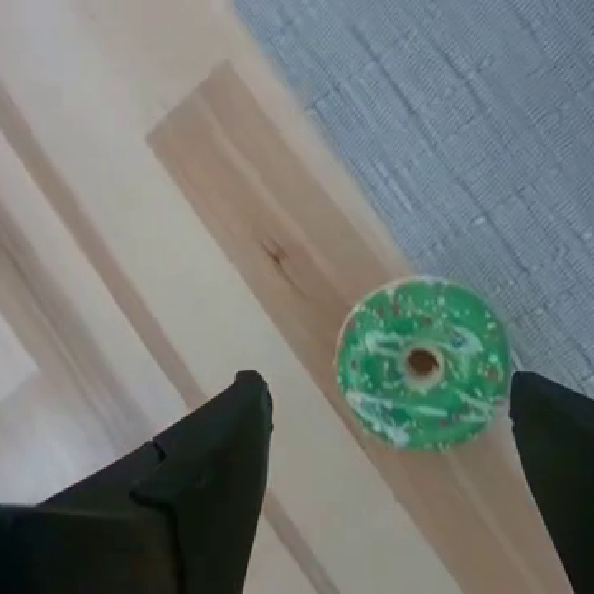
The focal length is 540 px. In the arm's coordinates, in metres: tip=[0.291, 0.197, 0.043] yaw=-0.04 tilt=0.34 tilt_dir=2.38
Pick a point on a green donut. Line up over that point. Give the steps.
Green donut: pixel (423, 348)
Going straight down, the gripper lands at: (416, 351)
Error right in the image ~ 0.001 m
Error up in the image ~ 0.001 m
Image right, in the arm's axes = (cos(yaw), sin(yaw)) = (cos(-0.04), sin(-0.04)) = (0.999, -0.040)
Image up, in the arm's axes = (-sin(yaw), cos(yaw)) = (0.040, 0.999)
Move = error right * image right + error up * image up = 0.001 * (0.999, -0.040) + 0.001 * (0.040, 0.999) = (0.001, 0.001) m
New position = tip + move = (0.291, 0.197) + (0.001, 0.001) = (0.292, 0.198) m
Length of the move = sqrt(0.001**2 + 0.001**2) = 0.001 m
Lined up before moving (within 0.02 m)? 0.001 < 0.02, so yes
